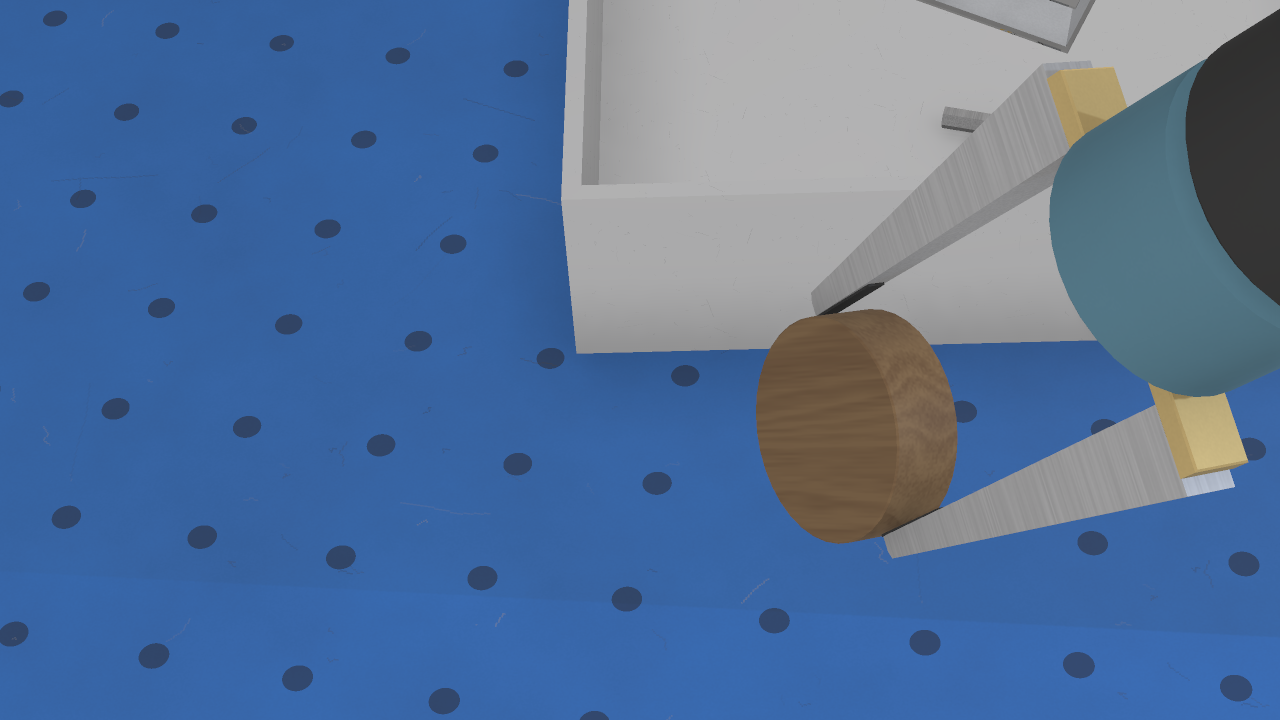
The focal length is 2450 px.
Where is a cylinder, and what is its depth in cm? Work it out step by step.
Location: (855, 424)
Endpoints: (838, 313), (875, 537)
Apparent size = sqrt((875 - 838)^2 + (537 - 313)^2) = 227 px
Real size: about 6.0 cm
Distance from the camera = focal length * real size / apparent size = 2450 * 6.0 / 227 = 64.8 cm
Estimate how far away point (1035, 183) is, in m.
0.597
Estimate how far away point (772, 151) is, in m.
0.901
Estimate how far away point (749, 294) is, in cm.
82.1
